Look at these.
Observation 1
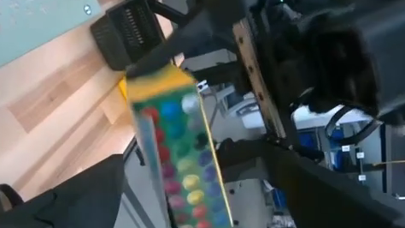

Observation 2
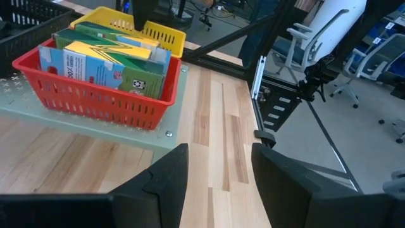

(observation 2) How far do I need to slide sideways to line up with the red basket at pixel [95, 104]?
129 mm to the left
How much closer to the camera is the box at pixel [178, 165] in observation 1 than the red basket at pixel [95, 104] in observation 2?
111 mm
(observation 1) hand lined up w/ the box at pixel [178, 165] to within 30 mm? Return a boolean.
true
